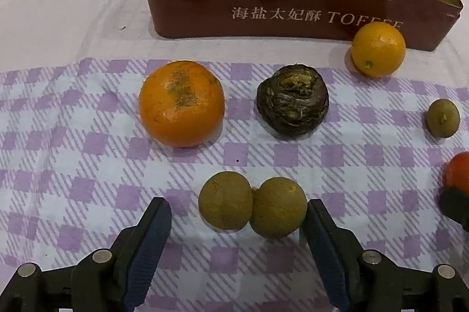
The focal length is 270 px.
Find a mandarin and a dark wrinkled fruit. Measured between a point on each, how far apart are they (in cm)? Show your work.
Mandarin: pixel (181, 103), depth ≈ 11.4 cm
Dark wrinkled fruit: pixel (291, 100), depth ≈ 12.8 cm
Gap in the image plane ≈ 5.0 cm
Depth gap = 12.8 − 11.4 = 1.4 cm
Total distance = √(gap in the image plane² + depth gap²) = √(5.0² + 1.4²) = 5.2 cm
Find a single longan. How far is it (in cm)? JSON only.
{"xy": [443, 118], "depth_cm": 13.1}
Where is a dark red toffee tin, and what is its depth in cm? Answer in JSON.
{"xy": [279, 19], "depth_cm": 15.9}
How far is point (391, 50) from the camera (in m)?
0.139
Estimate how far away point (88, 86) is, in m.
0.149
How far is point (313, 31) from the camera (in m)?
0.168
